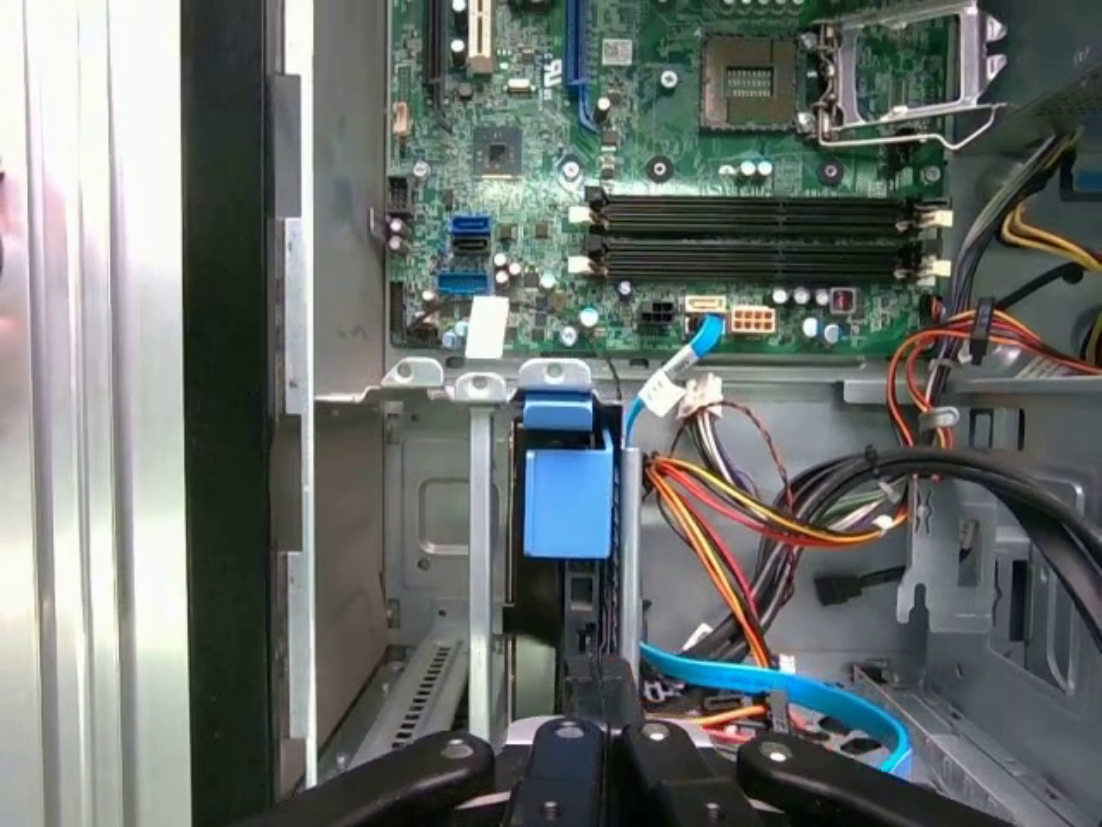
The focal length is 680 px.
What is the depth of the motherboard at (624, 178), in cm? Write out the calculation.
Physical span ≈ 24.0 cm
Edges: (388, 178), (942, 178)
Apparent span = 942 - 388 = 554 px
Distance from the camera = focal length · physical span / apparent span = 680 · 24.0 / 554 = 29.5 cm
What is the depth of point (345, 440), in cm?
25.8
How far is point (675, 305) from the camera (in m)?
0.296
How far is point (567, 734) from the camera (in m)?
0.115
